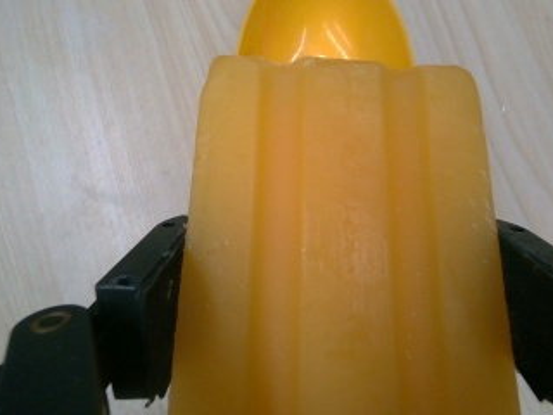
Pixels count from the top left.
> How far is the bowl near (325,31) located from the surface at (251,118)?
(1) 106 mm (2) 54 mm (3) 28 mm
1
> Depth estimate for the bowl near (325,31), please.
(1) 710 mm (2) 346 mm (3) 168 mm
3
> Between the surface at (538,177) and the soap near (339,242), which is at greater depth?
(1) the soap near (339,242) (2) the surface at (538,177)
2
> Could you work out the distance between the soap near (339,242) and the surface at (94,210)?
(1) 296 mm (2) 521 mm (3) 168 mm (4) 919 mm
3
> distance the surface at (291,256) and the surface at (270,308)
11 mm
